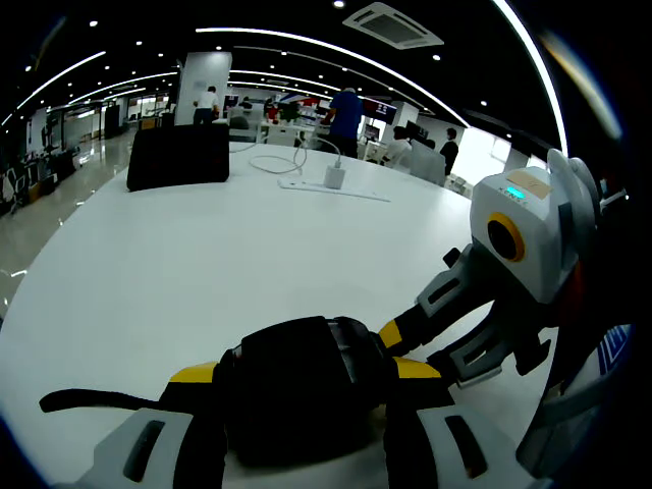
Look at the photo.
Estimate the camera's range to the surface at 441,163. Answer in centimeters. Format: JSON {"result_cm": 148.9}
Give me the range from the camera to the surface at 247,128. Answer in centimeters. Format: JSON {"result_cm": 244.4}
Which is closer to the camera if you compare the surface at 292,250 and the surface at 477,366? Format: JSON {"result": "surface at 477,366"}
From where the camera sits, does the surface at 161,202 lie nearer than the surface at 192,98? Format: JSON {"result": true}
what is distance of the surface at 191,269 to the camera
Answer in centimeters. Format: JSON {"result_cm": 20.2}
